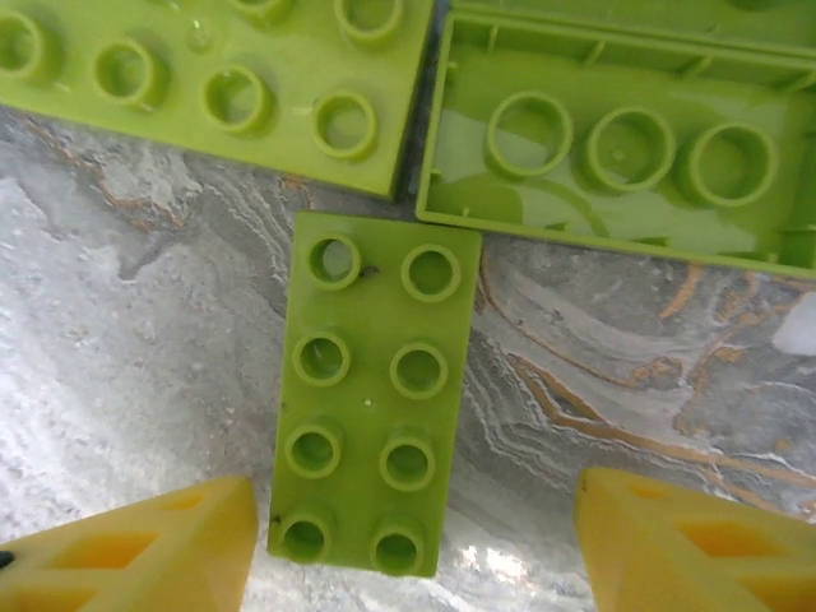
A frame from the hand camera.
Query: If a level laser beam moves downward across the image from its top, which of the small green lego @ x=380, y=290 or the lime green brick @ x=290, y=86 does it cross first?
Result: the lime green brick
Query: Sorting the small green lego @ x=380, y=290 and the lime green brick @ x=290, y=86 by pixel row counted from the top, smallest first, which ends up first in the list: the lime green brick @ x=290, y=86 or the small green lego @ x=380, y=290?
Result: the lime green brick
